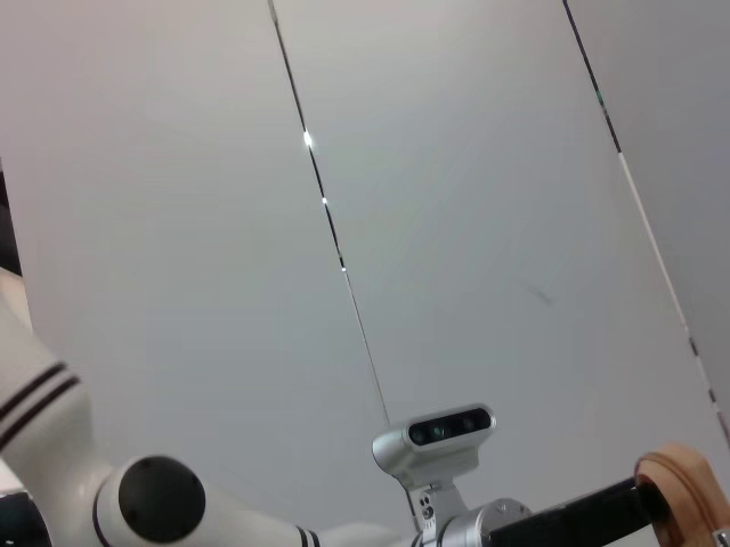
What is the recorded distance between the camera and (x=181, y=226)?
858 millimetres

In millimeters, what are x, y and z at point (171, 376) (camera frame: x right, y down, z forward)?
(-242, 122, 835)

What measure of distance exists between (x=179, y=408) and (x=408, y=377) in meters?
0.28

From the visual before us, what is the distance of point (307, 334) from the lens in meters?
0.85

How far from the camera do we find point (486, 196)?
2.919 ft

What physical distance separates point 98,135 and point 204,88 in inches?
5.65

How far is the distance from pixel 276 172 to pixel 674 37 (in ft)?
1.64

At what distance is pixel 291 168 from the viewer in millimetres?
876

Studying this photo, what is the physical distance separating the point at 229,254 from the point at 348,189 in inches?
6.70

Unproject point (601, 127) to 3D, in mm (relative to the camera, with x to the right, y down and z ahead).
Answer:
(300, -194, 912)

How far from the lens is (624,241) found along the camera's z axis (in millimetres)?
889

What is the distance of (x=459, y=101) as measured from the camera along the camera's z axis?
2.982 ft

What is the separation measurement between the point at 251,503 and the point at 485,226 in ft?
1.45

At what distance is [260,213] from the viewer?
2.839 ft

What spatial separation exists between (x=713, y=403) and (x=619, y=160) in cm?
32.8

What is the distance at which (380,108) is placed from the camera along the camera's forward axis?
2.954 ft

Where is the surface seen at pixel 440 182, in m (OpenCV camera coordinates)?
(0.088, -0.119, 0.890)

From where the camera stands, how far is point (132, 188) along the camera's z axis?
0.86 metres
